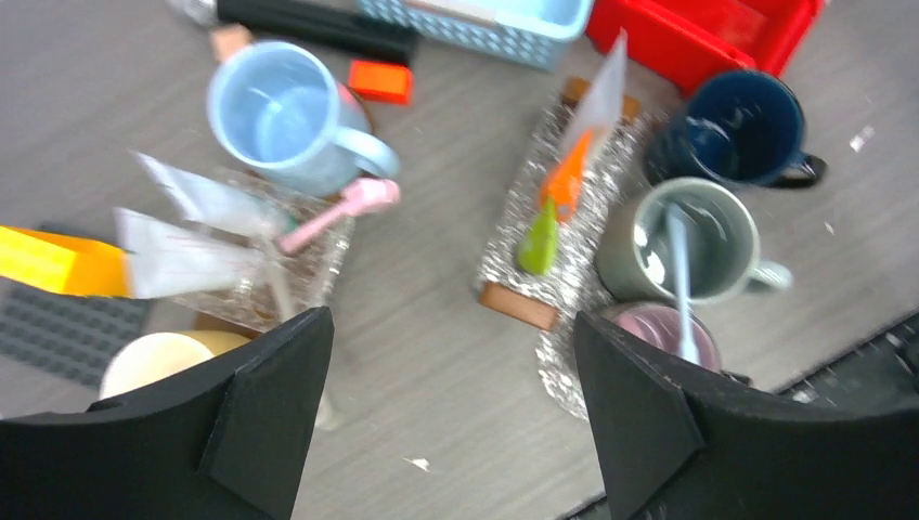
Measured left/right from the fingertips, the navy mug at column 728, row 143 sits 0.240 m right.
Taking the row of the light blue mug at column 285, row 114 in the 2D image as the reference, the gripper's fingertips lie below it.
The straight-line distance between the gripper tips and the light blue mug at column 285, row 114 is 0.329 m.
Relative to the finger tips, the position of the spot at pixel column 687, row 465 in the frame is lower.
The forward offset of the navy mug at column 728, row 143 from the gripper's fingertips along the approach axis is 0.258 m.
